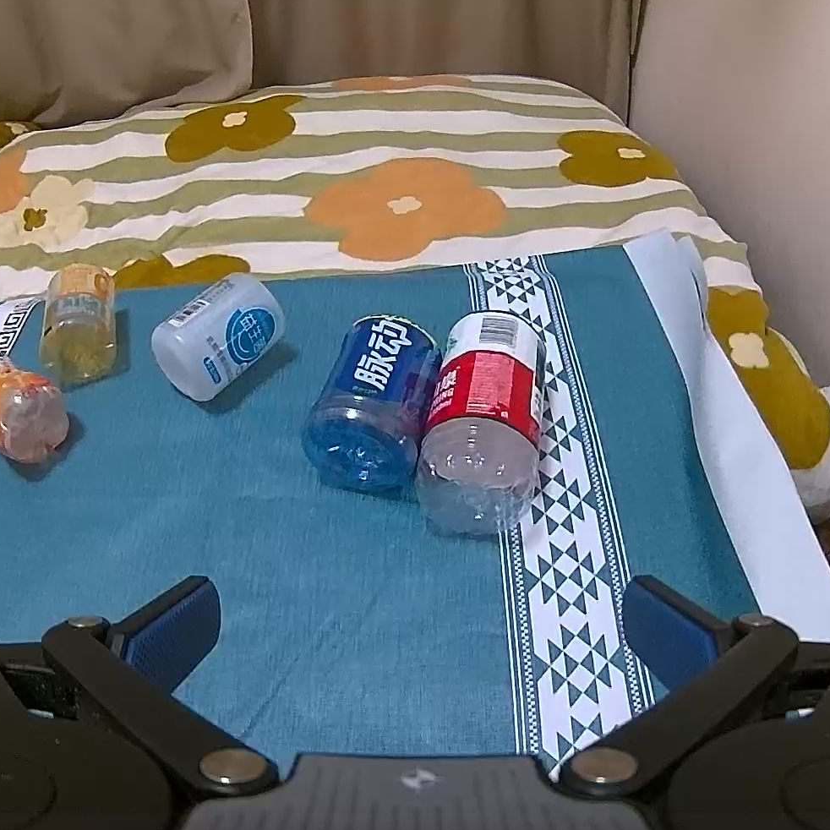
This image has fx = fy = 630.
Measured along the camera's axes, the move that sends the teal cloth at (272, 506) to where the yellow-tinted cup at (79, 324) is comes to 0.154 m left, 0.120 m up and 0.035 m forward.
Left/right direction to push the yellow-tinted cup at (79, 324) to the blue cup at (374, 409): right.
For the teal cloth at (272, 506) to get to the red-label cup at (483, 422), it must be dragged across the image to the right.
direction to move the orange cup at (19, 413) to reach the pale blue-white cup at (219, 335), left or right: right
